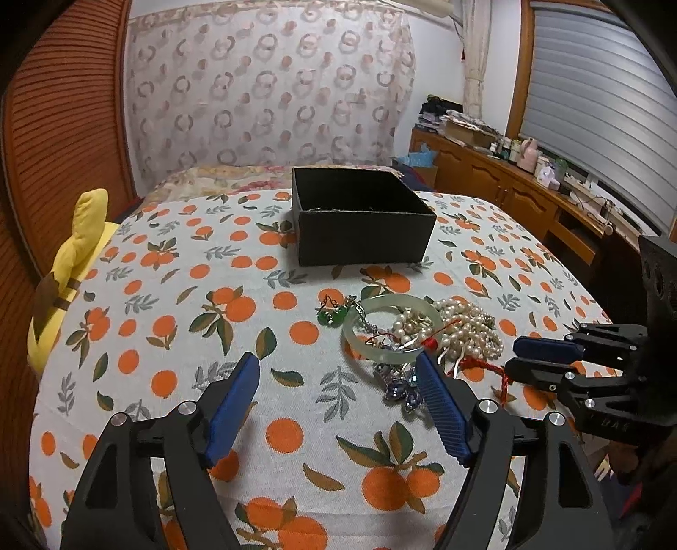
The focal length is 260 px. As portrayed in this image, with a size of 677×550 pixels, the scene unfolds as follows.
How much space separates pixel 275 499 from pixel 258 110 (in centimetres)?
216.6

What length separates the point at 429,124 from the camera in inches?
72.18

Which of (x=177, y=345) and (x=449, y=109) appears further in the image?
(x=449, y=109)

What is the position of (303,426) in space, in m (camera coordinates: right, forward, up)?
(-0.020, 0.134, -0.079)

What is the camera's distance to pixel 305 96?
1607mm

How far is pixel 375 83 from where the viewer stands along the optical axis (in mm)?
1617

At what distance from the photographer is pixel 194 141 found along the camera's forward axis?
156.7 cm

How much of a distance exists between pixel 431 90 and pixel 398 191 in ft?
7.641

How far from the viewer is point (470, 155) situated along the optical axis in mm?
1462

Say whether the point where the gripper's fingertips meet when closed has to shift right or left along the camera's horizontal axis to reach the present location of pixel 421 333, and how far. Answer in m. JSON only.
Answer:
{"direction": "right", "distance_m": 0.059}

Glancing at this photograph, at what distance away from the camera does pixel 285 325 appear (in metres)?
0.189

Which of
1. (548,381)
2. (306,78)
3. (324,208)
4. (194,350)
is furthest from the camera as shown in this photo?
(306,78)

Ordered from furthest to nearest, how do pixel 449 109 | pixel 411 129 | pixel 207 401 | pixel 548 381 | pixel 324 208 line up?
pixel 411 129 → pixel 449 109 → pixel 324 208 → pixel 548 381 → pixel 207 401

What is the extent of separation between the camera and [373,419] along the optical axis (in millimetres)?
142

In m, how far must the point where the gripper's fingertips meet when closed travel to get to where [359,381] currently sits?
0.042

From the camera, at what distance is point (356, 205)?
1.083 feet

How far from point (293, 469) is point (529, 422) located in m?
0.116

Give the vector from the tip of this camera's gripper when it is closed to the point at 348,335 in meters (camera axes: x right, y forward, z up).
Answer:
(0.008, 0.044, 0.003)

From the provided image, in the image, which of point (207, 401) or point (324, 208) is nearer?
point (207, 401)

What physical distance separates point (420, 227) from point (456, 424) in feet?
0.645

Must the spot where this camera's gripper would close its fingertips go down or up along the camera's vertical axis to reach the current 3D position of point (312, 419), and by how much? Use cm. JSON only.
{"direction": "down", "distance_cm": 4.2}

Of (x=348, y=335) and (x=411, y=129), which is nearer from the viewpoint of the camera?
(x=348, y=335)

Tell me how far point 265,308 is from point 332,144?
2.125m

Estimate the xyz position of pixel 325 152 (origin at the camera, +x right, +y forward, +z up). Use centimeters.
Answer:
(-10.4, 198.2, 113.9)

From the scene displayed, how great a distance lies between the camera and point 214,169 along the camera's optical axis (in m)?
1.196

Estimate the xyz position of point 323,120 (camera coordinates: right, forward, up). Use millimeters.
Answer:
(-114, 1785, 1349)

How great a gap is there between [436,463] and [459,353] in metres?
0.084
